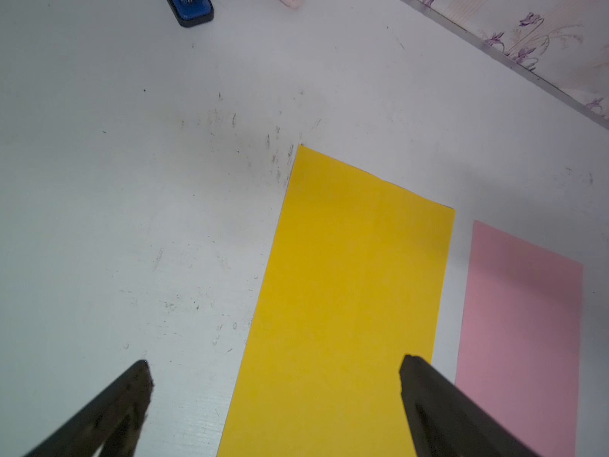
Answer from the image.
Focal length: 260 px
**Which is closest to the camera between the spot at pixel (x=260, y=273) and the spot at pixel (x=532, y=156)?**
spot at pixel (x=260, y=273)

**I want to know how far the spot at pixel (x=102, y=54) is from the camera. (Unit: mm) Digits only.**
211

**Range to the spot at pixel (x=381, y=118)? (Unit: mm) Digits only.**
313

**the spot at pixel (x=204, y=240) vs the spot at pixel (x=332, y=94), which is further away**
spot at pixel (x=332, y=94)

**the depth at the spot at pixel (x=137, y=307)? (Unit: mm) Digits only.**
206

